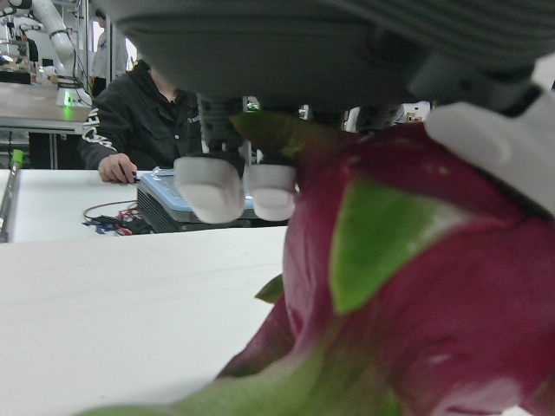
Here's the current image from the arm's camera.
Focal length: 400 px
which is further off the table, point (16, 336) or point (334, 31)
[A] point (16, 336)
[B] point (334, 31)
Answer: [B] point (334, 31)
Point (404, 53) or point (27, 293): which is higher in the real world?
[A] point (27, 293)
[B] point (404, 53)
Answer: [B] point (404, 53)
